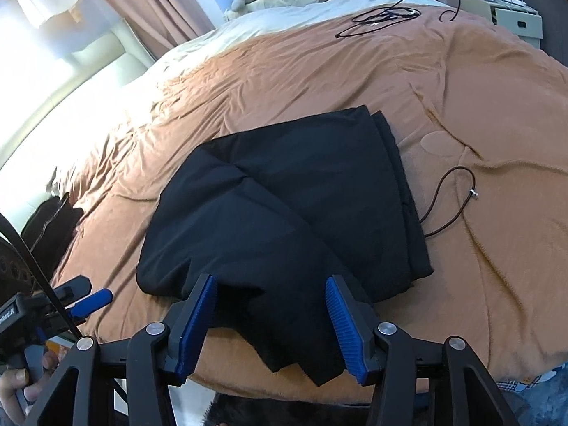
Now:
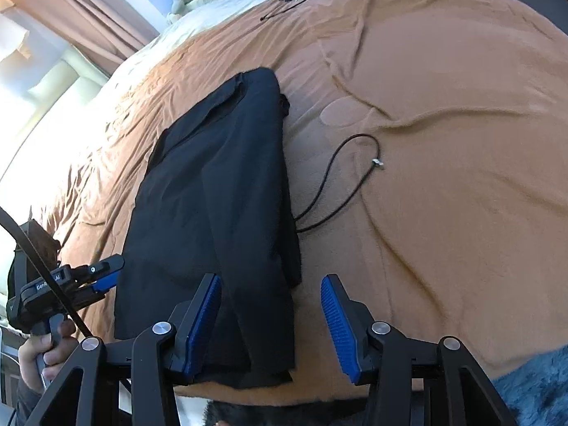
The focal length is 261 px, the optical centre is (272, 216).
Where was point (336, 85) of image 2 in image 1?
[430, 118]
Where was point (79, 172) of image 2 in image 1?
[117, 145]
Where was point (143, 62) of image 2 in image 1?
[198, 51]
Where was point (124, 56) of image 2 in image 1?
[174, 42]
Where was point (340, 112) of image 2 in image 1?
[438, 143]
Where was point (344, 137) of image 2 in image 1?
[447, 165]
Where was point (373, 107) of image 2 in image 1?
[467, 146]
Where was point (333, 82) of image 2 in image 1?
[427, 115]
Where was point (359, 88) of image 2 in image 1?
[451, 126]
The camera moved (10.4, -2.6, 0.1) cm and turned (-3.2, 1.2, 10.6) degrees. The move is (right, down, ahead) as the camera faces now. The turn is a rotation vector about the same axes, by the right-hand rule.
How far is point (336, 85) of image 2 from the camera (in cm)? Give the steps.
Same point in image 1: (430, 118)
Lens distortion: too large to triangulate
Depth: about 29.1 cm
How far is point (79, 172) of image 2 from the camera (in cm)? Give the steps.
Same point in image 1: (117, 145)
Lens distortion: too large to triangulate
Depth: about 78.7 cm
